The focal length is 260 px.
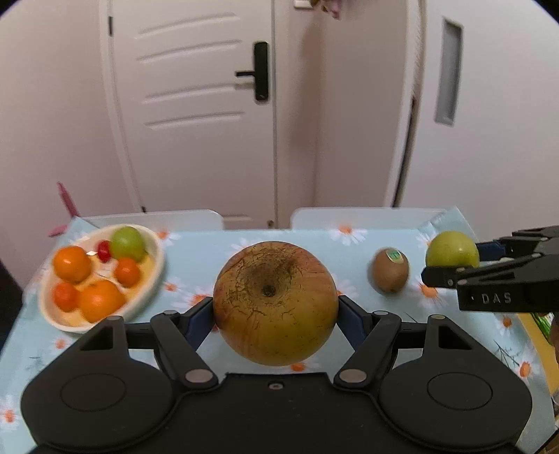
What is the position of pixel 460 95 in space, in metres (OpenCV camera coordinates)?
(0.318, -0.254, 0.312)

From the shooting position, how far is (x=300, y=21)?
79.3cm

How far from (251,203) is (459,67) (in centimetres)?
116.5

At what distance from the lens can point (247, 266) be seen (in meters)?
0.13

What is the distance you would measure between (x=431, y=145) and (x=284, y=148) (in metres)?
0.87

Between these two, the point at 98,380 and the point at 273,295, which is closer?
the point at 98,380

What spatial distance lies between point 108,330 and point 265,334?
6.8 centimetres

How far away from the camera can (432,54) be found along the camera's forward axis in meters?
0.28

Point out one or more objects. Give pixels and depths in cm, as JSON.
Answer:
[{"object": "kiwi", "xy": [390, 270], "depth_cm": 28.5}, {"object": "counter", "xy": [196, 251], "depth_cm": 36.0}, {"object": "big brown-yellow apple", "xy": [275, 303], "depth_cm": 11.9}]

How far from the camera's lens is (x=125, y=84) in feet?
3.01

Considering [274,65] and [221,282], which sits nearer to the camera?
[221,282]

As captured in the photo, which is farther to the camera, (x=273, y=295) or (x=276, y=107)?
(x=276, y=107)

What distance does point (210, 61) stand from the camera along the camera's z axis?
902 millimetres

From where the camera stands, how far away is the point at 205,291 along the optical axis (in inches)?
11.95

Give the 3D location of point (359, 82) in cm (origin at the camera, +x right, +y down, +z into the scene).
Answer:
(19.5, -37.1, 50.4)

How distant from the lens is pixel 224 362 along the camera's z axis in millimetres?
231

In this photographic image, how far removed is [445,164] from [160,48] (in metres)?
1.18

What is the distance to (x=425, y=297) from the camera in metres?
0.29
